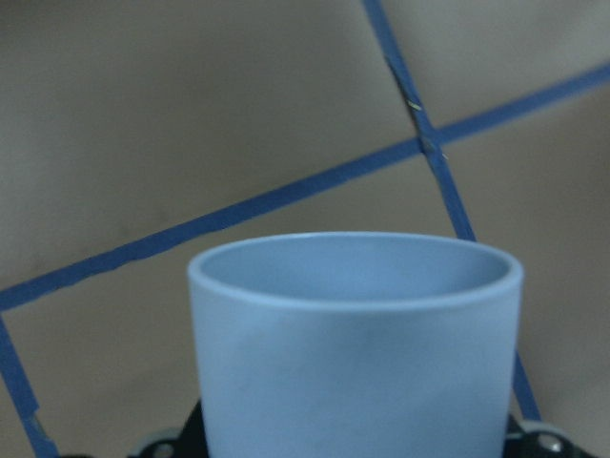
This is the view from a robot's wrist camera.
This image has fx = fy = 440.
Prompt: Is the distance from the camera to the surface at (428,278) smaller than the distance from the camera to the surface at (404,133)? Return a boolean.
Response: true

Prompt: Depth to the surface at (92,238), please. I need it in metres. A rough figure will do.
Response: 0.22 metres

Prompt: Next: the surface at (58,88) or the surface at (262,425), which is closer to the camera?
Response: the surface at (262,425)

